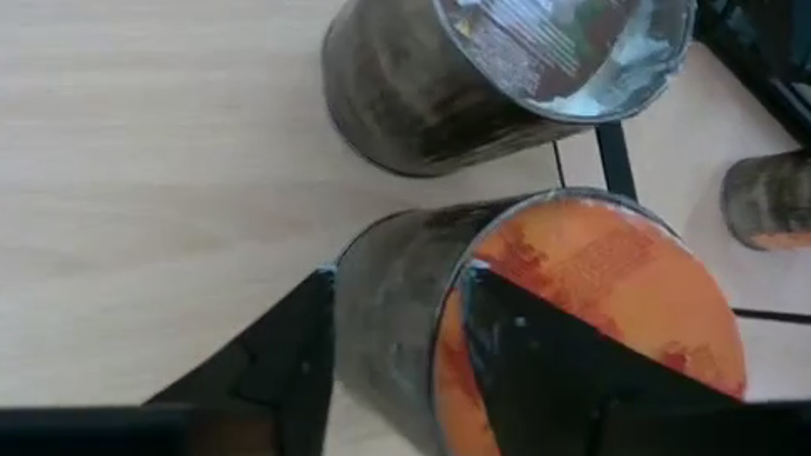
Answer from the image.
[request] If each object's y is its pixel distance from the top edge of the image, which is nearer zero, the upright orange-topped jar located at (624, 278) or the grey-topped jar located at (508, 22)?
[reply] the grey-topped jar
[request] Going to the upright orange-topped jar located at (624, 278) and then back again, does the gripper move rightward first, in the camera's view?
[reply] yes
